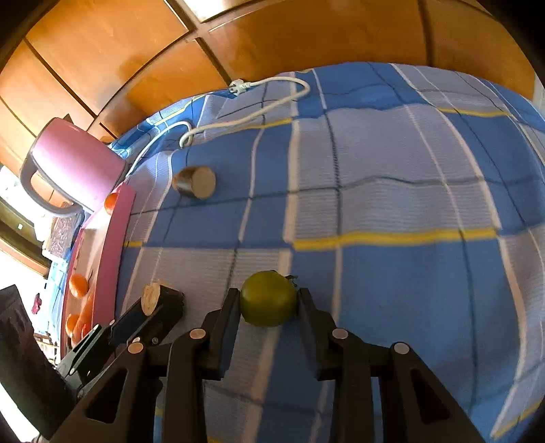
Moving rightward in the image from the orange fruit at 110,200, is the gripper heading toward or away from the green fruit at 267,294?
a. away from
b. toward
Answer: b
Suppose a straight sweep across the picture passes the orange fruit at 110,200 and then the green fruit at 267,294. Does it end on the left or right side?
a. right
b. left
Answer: a
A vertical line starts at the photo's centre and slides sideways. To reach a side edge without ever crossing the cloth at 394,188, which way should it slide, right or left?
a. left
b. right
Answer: a
